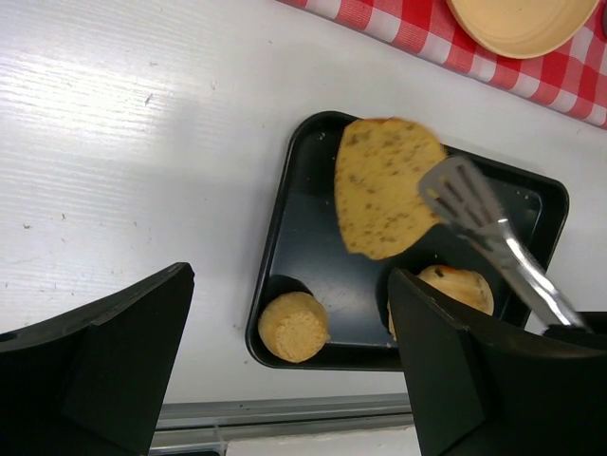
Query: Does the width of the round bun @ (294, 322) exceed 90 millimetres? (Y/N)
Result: N.
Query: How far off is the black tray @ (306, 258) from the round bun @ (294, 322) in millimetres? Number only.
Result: 62
